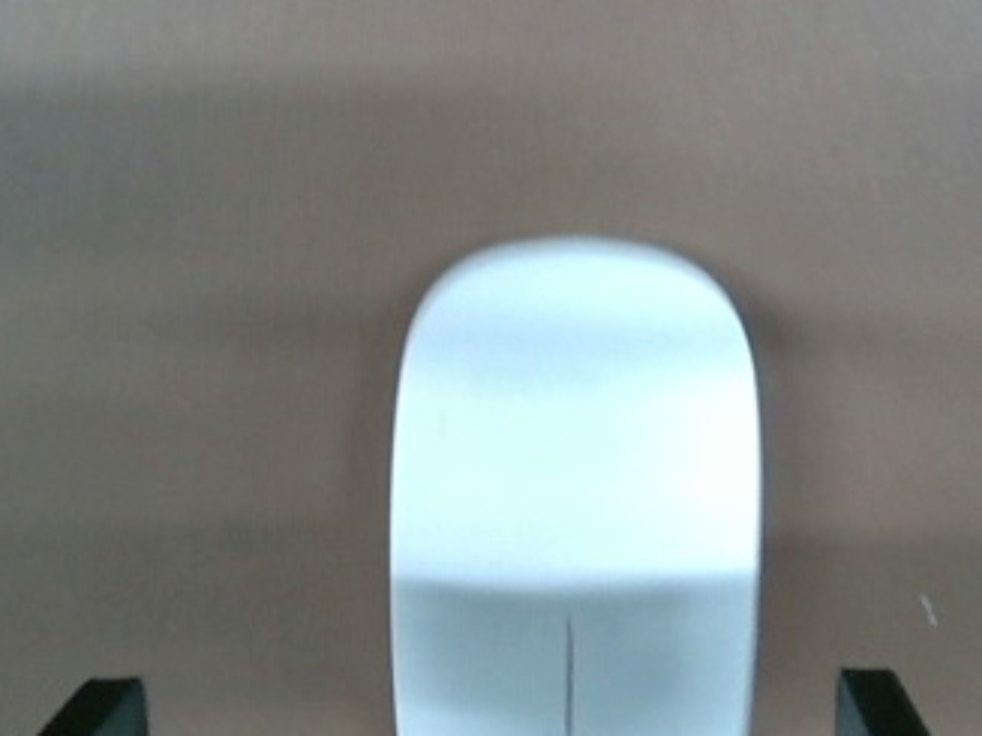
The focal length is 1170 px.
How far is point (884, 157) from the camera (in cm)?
18.4
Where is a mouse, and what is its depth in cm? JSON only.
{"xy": [578, 416], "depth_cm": 18.8}
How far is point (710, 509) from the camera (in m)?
0.19
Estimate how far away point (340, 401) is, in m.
0.20
